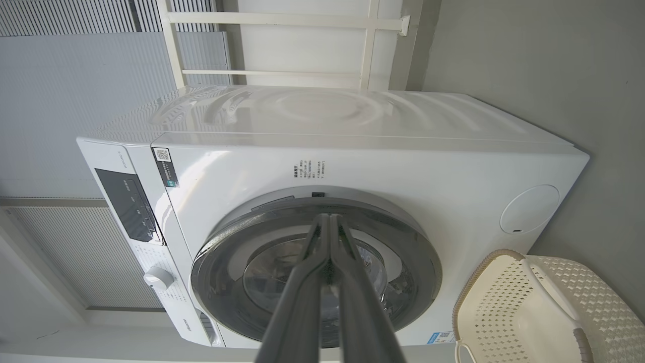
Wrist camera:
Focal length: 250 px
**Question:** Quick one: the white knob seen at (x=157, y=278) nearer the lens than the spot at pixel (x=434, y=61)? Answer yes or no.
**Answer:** Yes

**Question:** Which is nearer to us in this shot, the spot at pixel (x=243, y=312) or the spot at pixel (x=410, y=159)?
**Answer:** The spot at pixel (x=410, y=159)

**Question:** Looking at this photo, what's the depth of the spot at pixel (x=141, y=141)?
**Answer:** 34.0 cm

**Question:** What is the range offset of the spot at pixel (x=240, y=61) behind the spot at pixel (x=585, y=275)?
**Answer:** 64.8 cm

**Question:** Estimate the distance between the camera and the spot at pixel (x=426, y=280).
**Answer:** 41.3 cm

